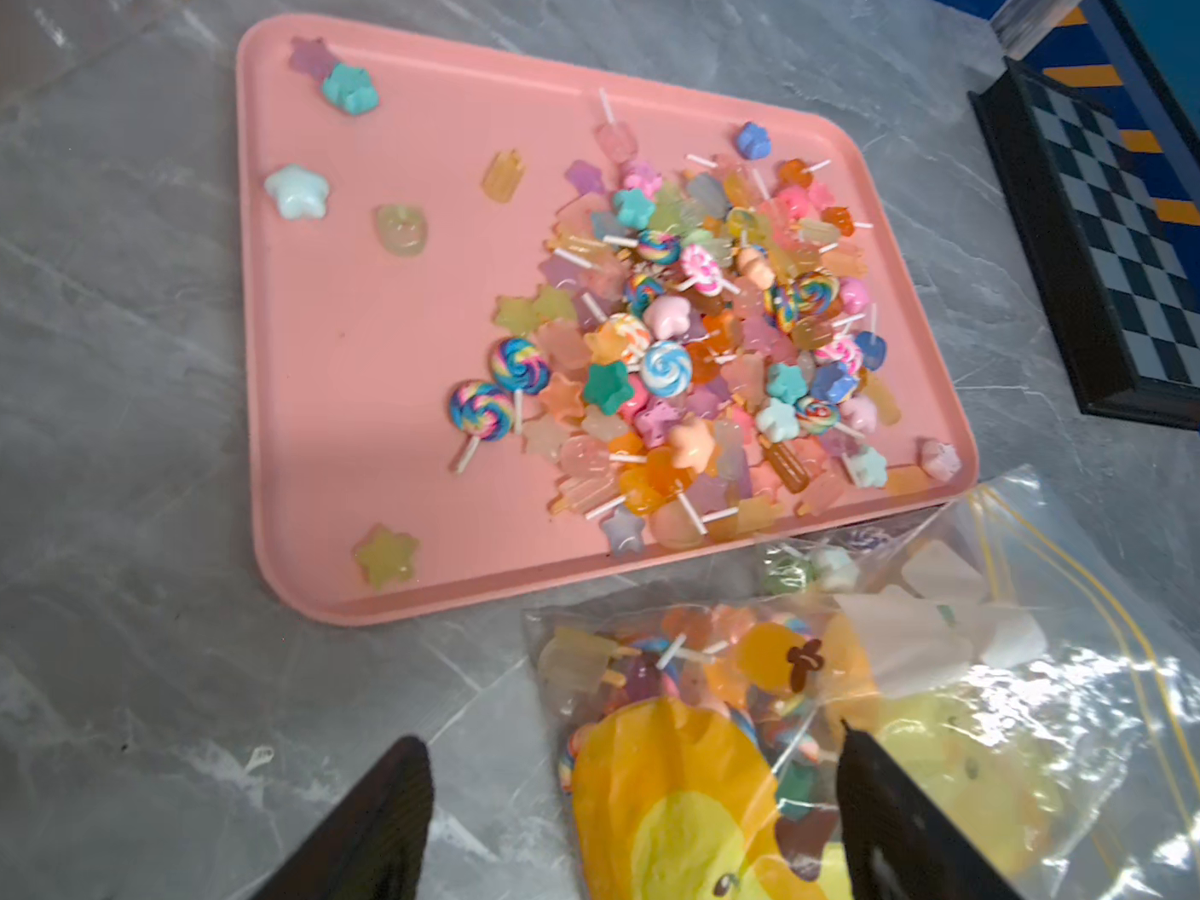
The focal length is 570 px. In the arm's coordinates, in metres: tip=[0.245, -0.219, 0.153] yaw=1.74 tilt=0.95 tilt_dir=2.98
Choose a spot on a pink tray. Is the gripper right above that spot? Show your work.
Pink tray: at (333, 362)
Going straight down, the gripper lands at: (481, 734)
Error right in the image ≈ -0.072 m
Error up in the image ≈ 0.128 m
Image right, in the arm's axes = (cos(yaw), sin(yaw)) = (cos(1.74), sin(1.74)) = (-0.168, 0.986)
Image up, in the arm's axes = (-sin(yaw), cos(yaw)) = (-0.986, -0.168)
Move = error right × image right + error up × image up = -0.072 × (-0.168, 0.986) + 0.128 × (-0.986, -0.168) = (-0.114, -0.092) m
New position = tip + move = (0.245, -0.219) + (-0.114, -0.092) = (0.131, -0.311) m
Length of the move = √((-0.114)² + (-0.092)²) = 0.146 m
Lined up (within 0.02 m)? 0.146 ≥ 0.02, so no
